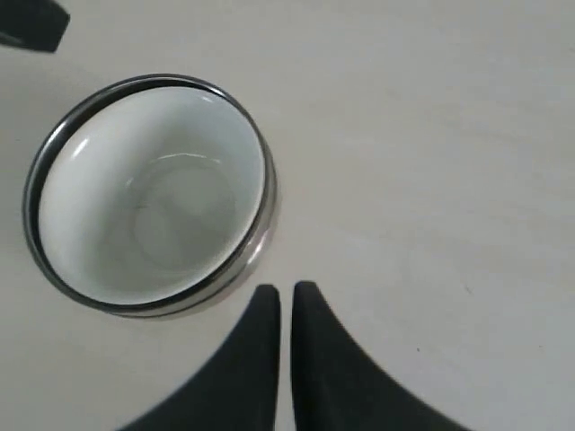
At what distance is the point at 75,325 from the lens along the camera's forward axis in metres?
0.302

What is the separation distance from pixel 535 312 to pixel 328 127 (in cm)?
18.2

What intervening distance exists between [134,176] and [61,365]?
0.133 meters

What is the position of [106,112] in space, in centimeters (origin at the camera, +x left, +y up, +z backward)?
(10.6, 5.0, -26.3)

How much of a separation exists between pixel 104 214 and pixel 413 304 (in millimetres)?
203

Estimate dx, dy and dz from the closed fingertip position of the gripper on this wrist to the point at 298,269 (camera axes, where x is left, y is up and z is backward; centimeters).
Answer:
(-0.9, -1.6, -17.6)

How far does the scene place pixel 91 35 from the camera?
0.397 m

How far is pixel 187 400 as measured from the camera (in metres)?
0.065

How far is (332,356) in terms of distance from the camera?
0.265ft

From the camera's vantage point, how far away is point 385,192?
0.307 m

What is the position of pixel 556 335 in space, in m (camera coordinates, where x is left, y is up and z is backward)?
(-0.158, -0.081, -0.262)

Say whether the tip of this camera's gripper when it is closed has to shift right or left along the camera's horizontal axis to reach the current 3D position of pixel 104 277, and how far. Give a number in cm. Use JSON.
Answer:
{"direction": "left", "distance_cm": 9.7}

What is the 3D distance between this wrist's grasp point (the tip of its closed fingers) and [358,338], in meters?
0.171

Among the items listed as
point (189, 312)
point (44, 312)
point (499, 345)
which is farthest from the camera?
point (44, 312)

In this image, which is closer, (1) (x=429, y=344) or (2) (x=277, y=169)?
(1) (x=429, y=344)

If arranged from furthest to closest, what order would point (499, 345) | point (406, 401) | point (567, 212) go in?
1. point (567, 212)
2. point (499, 345)
3. point (406, 401)

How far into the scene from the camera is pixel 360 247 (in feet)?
0.971

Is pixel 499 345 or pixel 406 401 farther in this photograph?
pixel 499 345

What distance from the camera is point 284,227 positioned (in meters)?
0.308

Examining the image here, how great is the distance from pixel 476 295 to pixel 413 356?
0.054 meters

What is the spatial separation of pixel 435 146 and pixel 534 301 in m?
0.117

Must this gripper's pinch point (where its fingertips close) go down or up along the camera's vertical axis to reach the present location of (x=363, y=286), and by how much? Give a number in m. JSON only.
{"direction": "down", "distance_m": 0.026}

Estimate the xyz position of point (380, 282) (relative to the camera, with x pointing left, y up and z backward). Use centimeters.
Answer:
(-6.1, -5.5, -28.6)

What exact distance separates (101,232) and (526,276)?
0.264 m

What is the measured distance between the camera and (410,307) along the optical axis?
0.278m

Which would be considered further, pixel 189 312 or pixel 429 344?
pixel 429 344

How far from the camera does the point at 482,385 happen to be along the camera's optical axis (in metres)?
0.257
